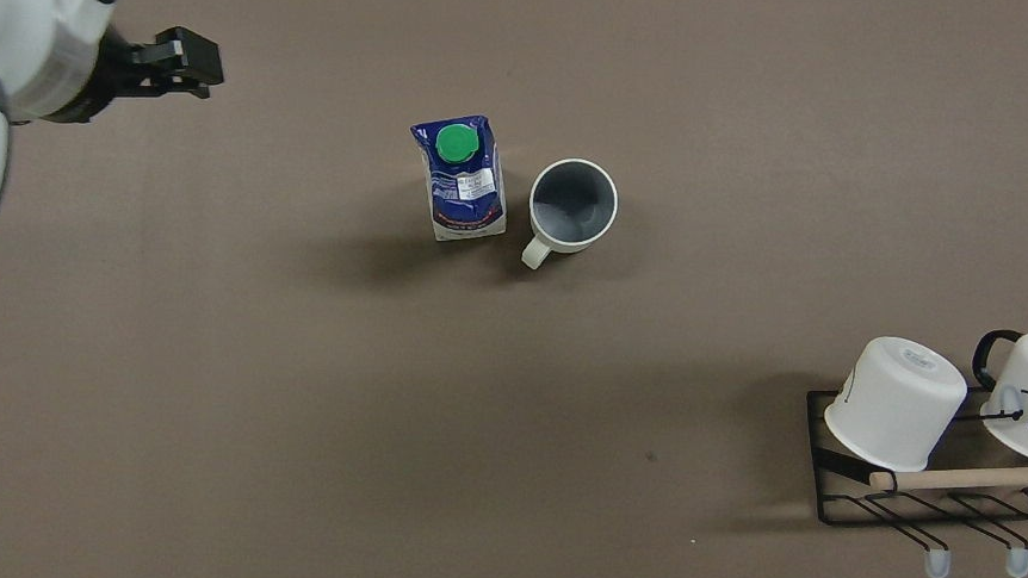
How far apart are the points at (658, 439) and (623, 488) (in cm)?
6.2
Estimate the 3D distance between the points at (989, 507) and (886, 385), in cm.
25.8
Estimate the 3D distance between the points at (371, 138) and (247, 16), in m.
0.19
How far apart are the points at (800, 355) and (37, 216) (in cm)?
80.8
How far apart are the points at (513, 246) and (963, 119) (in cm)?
50.2
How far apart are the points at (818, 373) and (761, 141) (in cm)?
25.1
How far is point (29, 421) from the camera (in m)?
0.84
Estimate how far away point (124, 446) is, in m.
0.83
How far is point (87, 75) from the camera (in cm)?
44.8
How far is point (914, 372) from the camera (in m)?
0.69
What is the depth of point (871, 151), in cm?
87.1
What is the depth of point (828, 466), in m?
0.82
